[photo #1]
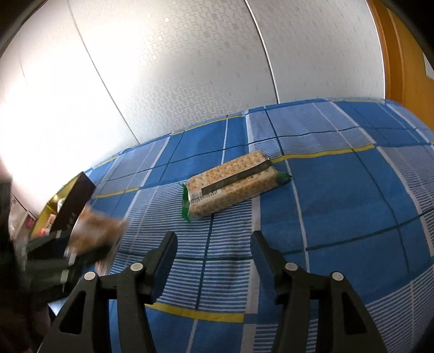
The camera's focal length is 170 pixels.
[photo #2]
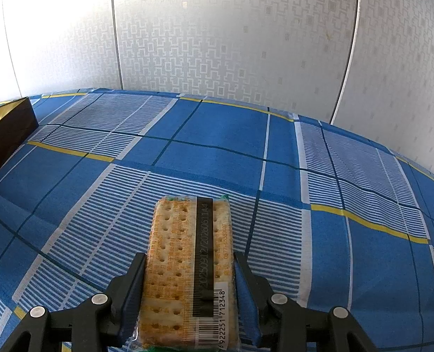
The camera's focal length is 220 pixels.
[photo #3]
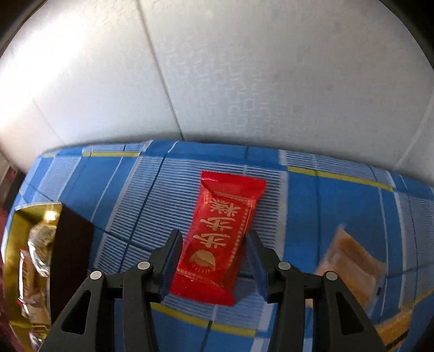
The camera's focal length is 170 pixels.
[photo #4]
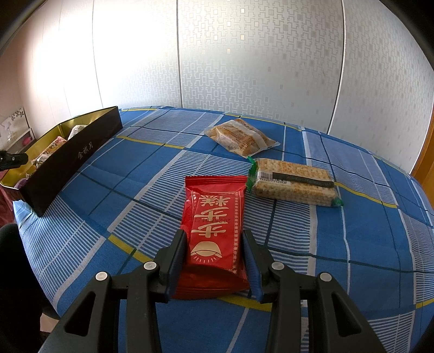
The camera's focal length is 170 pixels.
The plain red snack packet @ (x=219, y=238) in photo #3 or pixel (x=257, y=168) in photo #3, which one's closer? The plain red snack packet @ (x=219, y=238) in photo #3
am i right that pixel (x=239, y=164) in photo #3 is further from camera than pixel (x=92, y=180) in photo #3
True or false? False
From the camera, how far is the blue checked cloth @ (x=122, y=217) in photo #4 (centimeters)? Roughly 14.1cm
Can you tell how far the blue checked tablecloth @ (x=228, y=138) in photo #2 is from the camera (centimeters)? Roughly 22.6cm
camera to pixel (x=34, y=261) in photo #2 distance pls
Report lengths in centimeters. Roughly 10.0cm
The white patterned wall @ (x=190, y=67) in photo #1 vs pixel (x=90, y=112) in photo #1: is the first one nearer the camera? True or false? True
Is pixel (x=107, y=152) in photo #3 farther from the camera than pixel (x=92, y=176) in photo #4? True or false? True
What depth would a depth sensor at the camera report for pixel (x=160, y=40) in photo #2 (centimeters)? Roughly 30.0cm
